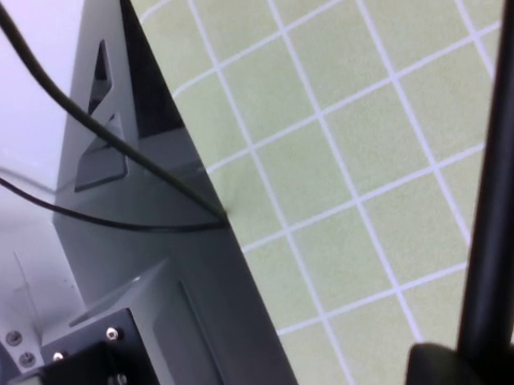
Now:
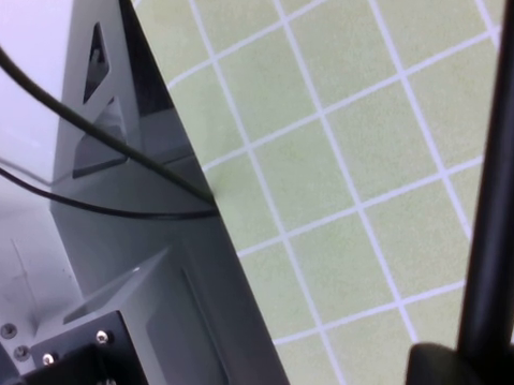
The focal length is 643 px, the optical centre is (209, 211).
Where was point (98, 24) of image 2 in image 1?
[103, 41]
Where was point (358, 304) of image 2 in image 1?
[358, 292]
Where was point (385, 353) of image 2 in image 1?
[384, 338]
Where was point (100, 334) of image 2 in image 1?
[110, 330]
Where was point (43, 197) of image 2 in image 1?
[46, 209]
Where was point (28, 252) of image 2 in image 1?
[30, 264]
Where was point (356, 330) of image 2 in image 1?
[357, 317]
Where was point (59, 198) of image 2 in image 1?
[62, 210]
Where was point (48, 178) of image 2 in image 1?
[53, 186]
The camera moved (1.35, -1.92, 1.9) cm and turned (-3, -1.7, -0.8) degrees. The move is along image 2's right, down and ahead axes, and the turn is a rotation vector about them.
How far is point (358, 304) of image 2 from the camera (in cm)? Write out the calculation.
In image 1: (358, 292)
Lens distortion: small
Without the rotation = (358, 292) rotated by (3, 1.7, 0.8) degrees = (376, 261)
Parallax in y = 261 - 304 = -43 px
Pixels from centre = 261 - 211 = 50 px
Depth = (focal length * move down - pixels from centre * move ahead) / parallax = (643 * (-1.92) - 50 * 1.9) / (-43) = (-1234.56 - 95) / (-43) = -1329.56 / (-43) = 30.9 cm
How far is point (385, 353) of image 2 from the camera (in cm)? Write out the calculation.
In image 1: (384, 338)
Lens distortion: small
Without the rotation = (384, 338) rotated by (3, 1.7, 0.8) degrees = (401, 307)
Parallax in y = 307 - 353 = -46 px
Pixels from centre = 307 - 211 = 96 px
Depth = (focal length * move down - pixels from centre * move ahead) / parallax = (643 * (-1.92) - 96 * 1.9) / (-46) = (-1234.56 - 182.4) / (-46) = -1416.96 / (-46) = 30.8 cm
